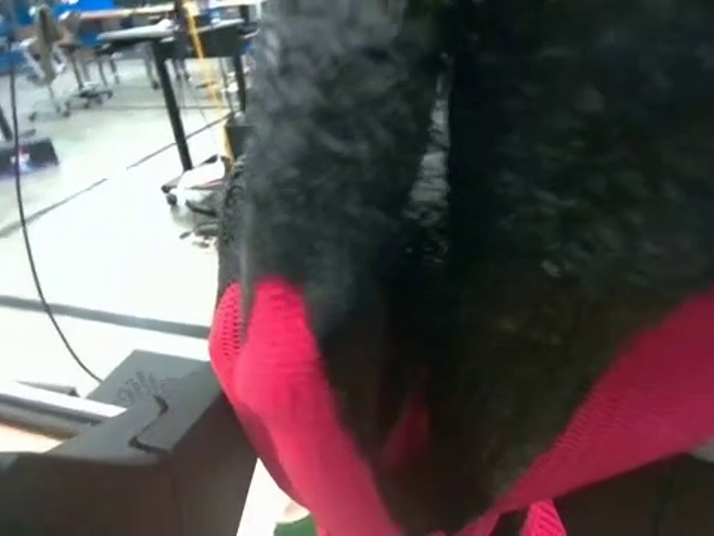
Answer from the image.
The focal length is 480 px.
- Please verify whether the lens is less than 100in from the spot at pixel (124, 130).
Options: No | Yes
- No
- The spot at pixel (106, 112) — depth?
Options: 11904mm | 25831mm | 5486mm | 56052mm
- 5486mm
